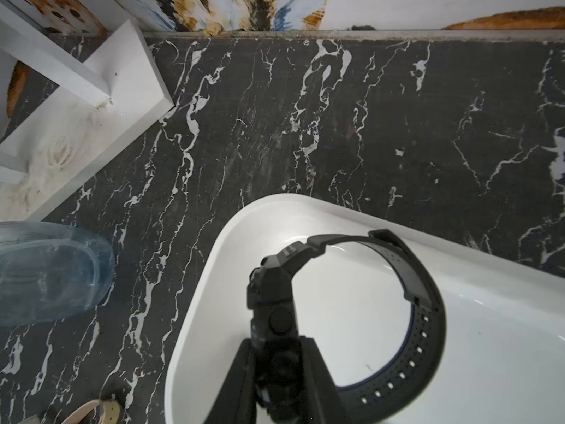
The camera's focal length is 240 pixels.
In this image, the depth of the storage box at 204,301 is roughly 0.148 metres.
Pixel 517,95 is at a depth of 0.183 metres.
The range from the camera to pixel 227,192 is 0.241 metres.
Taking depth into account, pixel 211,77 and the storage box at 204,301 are 0.240 metres apart.
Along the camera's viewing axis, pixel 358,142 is 0.212 metres out.
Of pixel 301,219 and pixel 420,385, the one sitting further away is pixel 301,219.
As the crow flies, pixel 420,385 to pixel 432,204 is 0.126 metres.
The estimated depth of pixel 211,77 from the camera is 0.278 metres.
